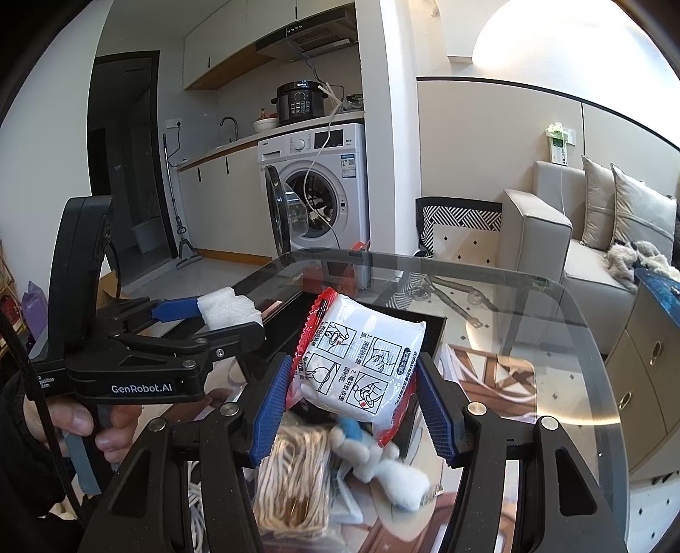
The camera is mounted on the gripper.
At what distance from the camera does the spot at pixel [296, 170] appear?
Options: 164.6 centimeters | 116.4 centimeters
116.4 centimeters
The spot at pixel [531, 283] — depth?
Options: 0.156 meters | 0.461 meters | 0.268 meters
0.461 meters
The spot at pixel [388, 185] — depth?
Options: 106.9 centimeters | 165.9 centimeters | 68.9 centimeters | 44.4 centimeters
106.9 centimeters
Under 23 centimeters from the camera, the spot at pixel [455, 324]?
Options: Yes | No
No
